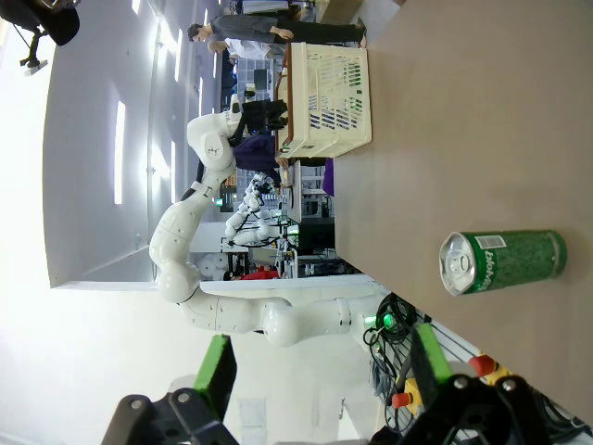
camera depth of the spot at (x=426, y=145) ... 60.4 centimetres
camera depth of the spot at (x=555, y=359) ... 27.2 centimetres
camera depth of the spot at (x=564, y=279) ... 27.0 centimetres
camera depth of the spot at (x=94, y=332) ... 143.8 centimetres
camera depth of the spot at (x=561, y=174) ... 27.0 centimetres
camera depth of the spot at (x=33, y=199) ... 163.0 centimetres
